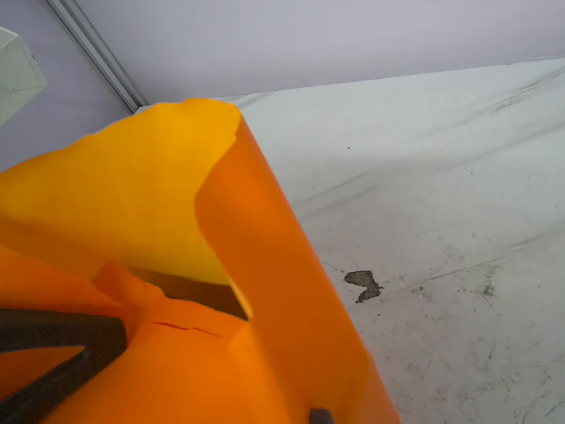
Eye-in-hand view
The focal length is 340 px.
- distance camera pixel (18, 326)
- Approximately 11.9 cm.
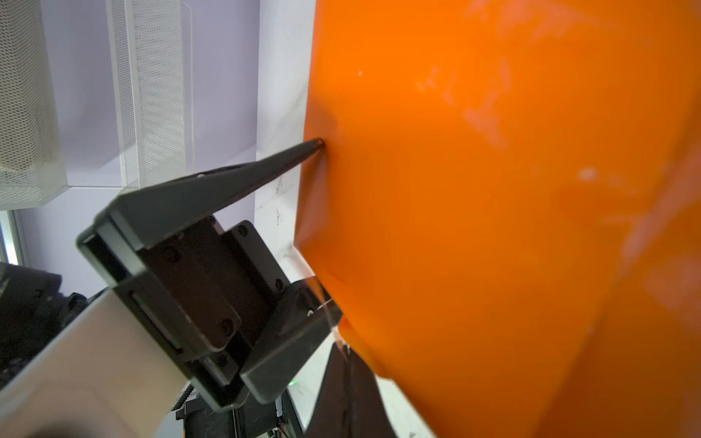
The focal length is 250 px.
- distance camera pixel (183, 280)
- Approximately 10.8 cm.
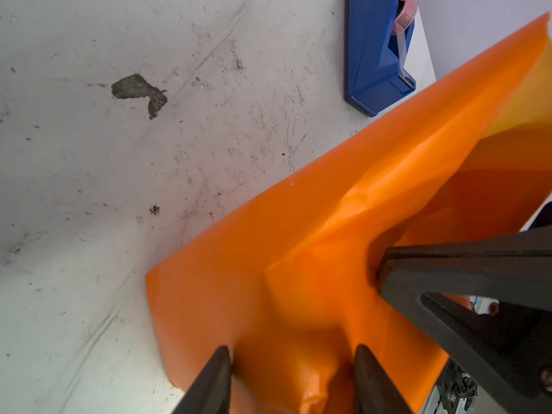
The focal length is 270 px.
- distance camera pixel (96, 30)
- Approximately 17.5 cm.
